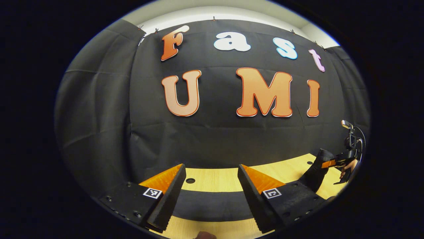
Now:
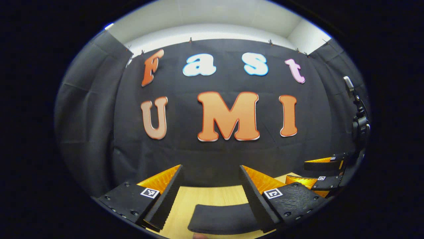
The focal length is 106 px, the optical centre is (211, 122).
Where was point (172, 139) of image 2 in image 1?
[205, 115]
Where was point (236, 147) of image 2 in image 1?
[270, 123]
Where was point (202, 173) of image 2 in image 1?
[234, 152]
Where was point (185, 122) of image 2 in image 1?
[220, 97]
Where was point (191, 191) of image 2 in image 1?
[222, 172]
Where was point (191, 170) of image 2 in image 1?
[225, 148]
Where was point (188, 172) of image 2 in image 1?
[221, 151]
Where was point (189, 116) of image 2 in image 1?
[225, 91]
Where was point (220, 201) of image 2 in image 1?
hidden
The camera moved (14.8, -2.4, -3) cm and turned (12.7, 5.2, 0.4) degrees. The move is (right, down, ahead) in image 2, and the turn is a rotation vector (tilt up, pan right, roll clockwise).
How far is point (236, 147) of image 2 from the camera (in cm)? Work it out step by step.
Match in image 1: (270, 123)
Lens distortion: too large to triangulate
Estimated depth ≈ 57.8 cm
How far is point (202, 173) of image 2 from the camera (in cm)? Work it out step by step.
Match in image 1: (234, 152)
Lens distortion: too large to triangulate
Estimated depth ≈ 58.9 cm
